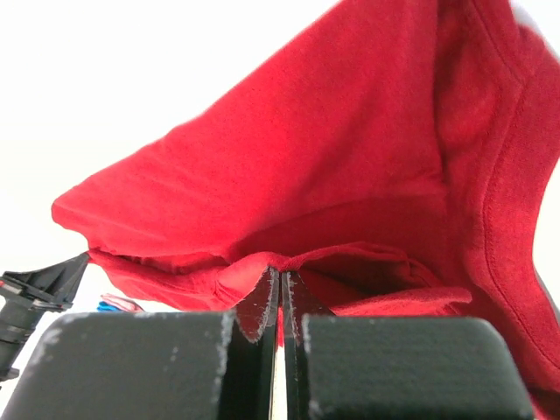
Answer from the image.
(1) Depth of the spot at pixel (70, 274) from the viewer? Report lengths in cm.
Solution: Maybe 56.9 centimetres.
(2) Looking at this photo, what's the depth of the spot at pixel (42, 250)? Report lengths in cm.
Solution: The camera is 75.6 centimetres from the spot at pixel (42, 250).
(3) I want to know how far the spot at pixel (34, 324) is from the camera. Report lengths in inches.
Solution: About 20.8 inches.
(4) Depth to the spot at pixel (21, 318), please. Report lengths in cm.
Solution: Roughly 52.3 centimetres from the viewpoint.
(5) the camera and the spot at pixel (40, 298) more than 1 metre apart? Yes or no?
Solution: no
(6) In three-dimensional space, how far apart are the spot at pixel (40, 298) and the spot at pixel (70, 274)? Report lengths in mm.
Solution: 56 millimetres or so.
